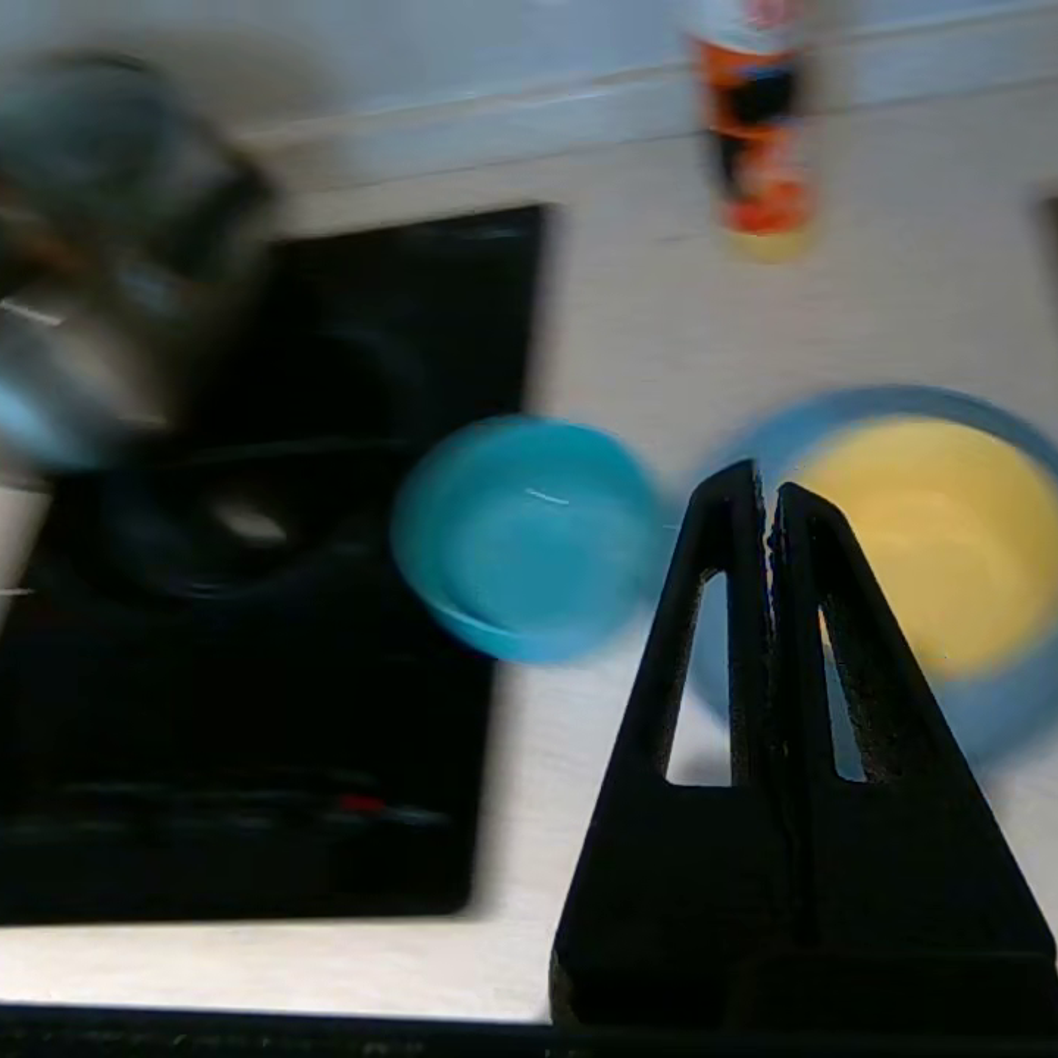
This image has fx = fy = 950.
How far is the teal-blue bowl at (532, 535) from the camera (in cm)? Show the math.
True span ≈ 11.7 cm
Edge pixels: (432, 612), (636, 458)
Apparent span = √((636 − 432)² + (612 − 458)²) = 256 px
Distance = focal length × true span ÷ apparent span = 950 × 11.7 ÷ 256 = 43.4 cm
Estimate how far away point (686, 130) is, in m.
0.638
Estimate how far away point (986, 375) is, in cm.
48.7
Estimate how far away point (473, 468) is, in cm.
45.0
